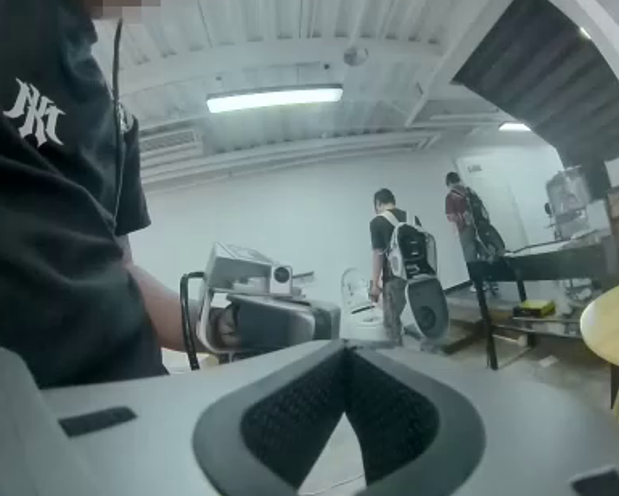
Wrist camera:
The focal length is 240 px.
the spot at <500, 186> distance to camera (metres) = 3.33
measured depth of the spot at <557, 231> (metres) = 1.11
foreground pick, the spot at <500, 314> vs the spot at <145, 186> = spot at <500, 314>
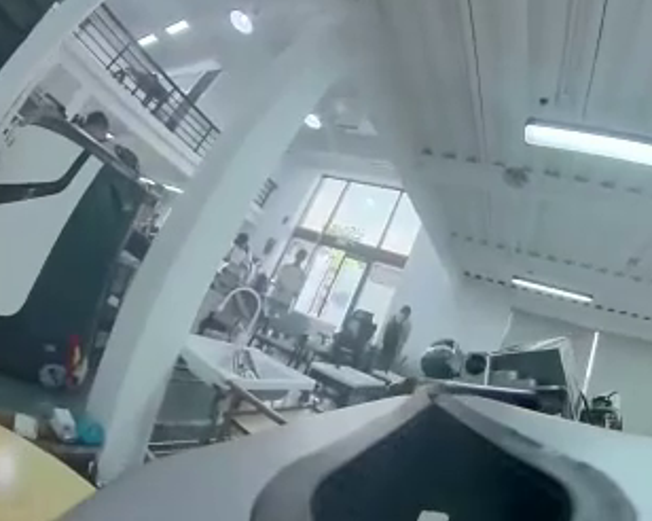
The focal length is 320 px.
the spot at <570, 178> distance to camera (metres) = 2.06
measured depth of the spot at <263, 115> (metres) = 1.39
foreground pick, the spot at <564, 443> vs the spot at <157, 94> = spot at <564, 443>
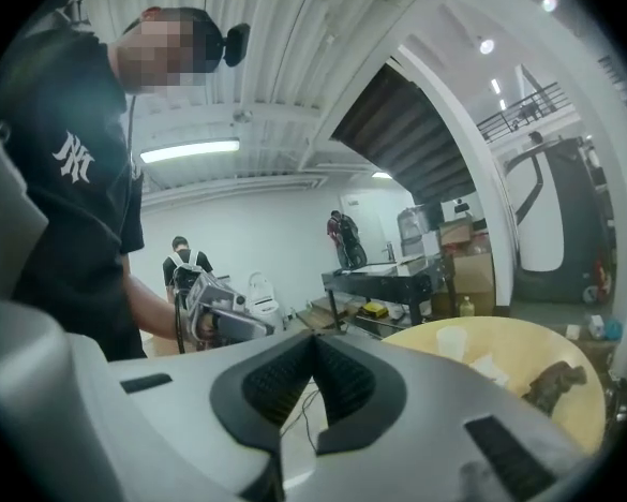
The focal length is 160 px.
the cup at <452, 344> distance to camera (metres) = 0.28
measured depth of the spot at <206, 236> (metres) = 2.52
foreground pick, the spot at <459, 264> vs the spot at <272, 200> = spot at <459, 264>
